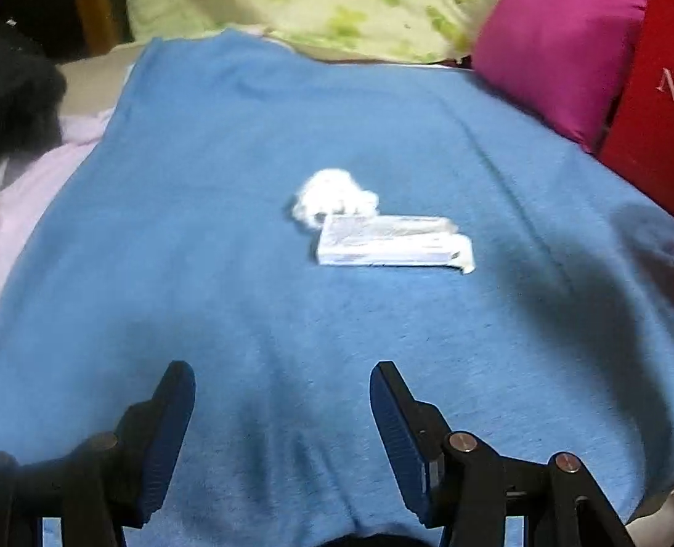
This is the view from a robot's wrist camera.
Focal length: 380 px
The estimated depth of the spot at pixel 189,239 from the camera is 12.4 inches.
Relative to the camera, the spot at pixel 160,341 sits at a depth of 9.7 inches.
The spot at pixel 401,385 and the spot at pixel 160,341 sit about 8.1 inches from each other.
